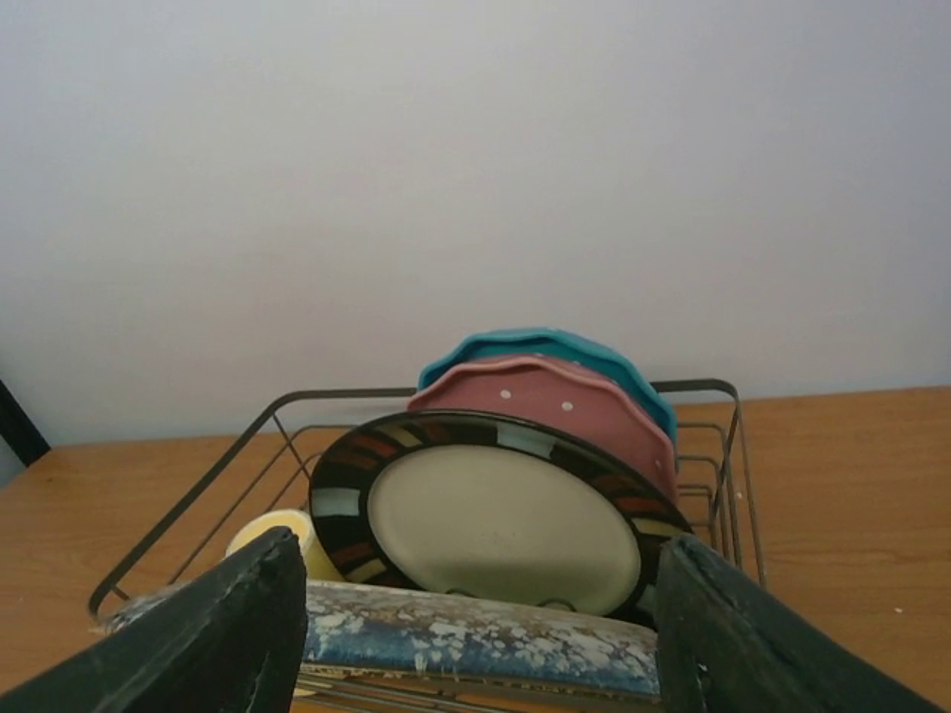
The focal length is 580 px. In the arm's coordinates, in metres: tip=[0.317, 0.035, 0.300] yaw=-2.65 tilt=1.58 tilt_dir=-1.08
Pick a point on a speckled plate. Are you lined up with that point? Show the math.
Speckled plate: pixel (540, 340)
Going straight down, the gripper lands: below the image
Error right in the image ≈ 0.018 m
Error up in the image ≈ 0.266 m
Image right, in the arm's axes = (cos(yaw), sin(yaw)) = (cos(-2.65), sin(-2.65)) = (-0.882, -0.472)
Image up, in the arm's axes = (-sin(yaw), cos(yaw)) = (0.472, -0.882)
Move = error right × image right + error up × image up = 0.018 × (-0.882, -0.472) + 0.266 × (0.472, -0.882) = (0.110, -0.243) m
Goal = tip + move = (0.317, 0.035) + (0.110, -0.243) = (0.427, -0.208) m
Distance to move = √(0.110² + (-0.243)²) = 0.267 m
Lined up (within 0.02 m)? 0.267 ≥ 0.02, so no
